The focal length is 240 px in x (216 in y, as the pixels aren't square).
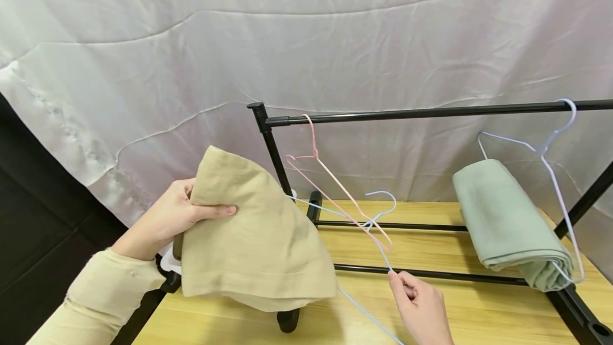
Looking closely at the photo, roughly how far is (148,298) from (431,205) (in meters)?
0.847

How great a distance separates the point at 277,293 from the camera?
0.370 metres

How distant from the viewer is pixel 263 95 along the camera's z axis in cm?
61.9

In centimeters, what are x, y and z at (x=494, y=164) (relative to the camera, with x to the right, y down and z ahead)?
(42.9, -1.9, 54.7)

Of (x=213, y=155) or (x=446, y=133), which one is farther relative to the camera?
(x=446, y=133)

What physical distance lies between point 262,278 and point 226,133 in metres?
0.510

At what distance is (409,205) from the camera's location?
784 mm

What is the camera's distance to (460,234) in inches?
26.76

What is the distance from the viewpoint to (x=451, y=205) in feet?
2.524

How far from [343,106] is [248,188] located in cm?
37.5

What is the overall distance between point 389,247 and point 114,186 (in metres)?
0.533

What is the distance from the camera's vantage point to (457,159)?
2.205ft

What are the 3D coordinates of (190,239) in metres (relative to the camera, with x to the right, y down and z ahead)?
(-0.169, 0.107, 0.348)

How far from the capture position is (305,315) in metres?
0.538

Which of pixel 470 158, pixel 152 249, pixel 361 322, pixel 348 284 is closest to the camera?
pixel 152 249

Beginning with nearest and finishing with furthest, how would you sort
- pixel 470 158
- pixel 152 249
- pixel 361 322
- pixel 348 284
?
pixel 152 249
pixel 361 322
pixel 348 284
pixel 470 158

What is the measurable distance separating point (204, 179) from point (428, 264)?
57.3cm

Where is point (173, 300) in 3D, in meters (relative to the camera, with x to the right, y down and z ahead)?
(-0.336, 0.355, 0.605)

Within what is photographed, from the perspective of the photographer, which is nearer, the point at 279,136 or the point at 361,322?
the point at 361,322

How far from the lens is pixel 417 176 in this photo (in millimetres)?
729

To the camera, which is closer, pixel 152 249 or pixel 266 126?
pixel 152 249

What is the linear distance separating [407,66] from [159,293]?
83.9 centimetres

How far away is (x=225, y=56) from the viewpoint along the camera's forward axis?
1.892 ft
